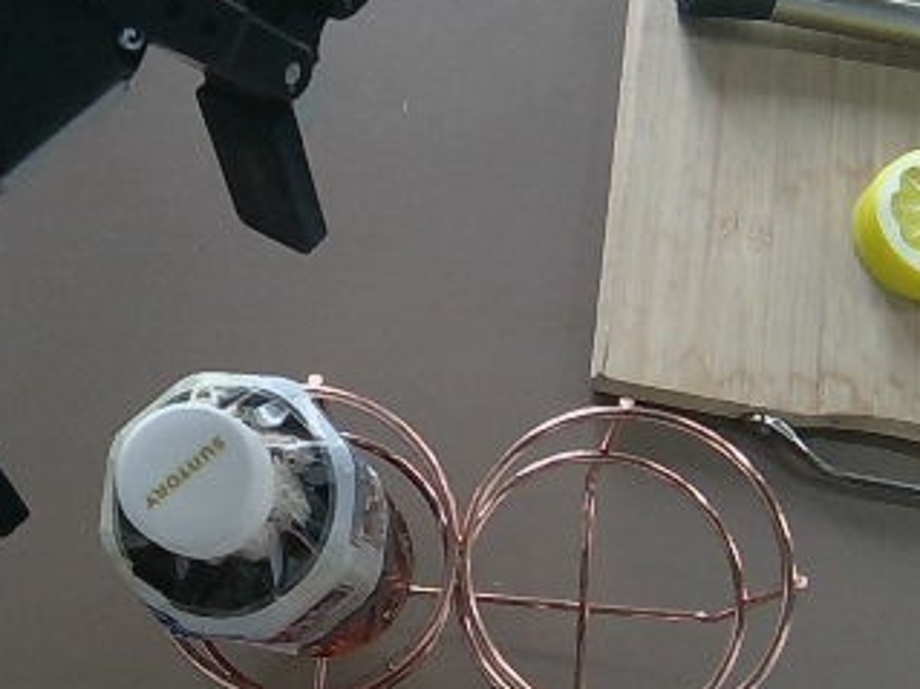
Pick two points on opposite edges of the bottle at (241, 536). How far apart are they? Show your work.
Physical span ≈ 6.0 cm
Edges: (154, 612), (347, 447)
Apparent span = √((347 - 154)² + (612 - 447)²) = 254 px
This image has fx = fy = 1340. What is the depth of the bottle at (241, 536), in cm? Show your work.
Depth = focal length × physical span / apparent span = 1340 × 6.0 / 254 = 31.7 cm
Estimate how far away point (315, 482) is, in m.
0.315
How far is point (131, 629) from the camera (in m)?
0.482
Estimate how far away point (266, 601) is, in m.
0.314
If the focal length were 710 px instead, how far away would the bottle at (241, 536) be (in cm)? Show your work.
Depth = focal length × physical span / apparent span = 710 × 6.0 / 254 = 16.8 cm
